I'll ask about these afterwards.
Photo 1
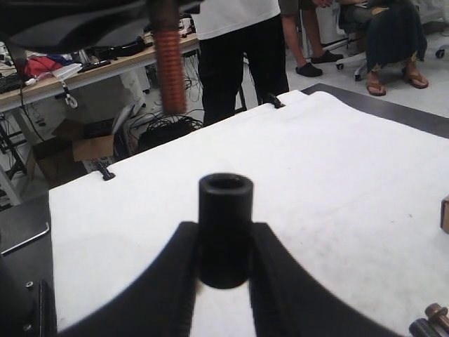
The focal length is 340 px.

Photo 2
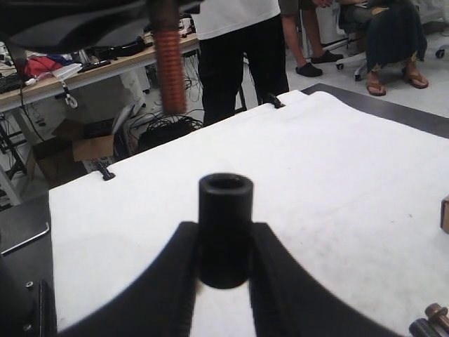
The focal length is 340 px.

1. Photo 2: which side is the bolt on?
right
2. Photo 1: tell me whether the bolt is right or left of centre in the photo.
right
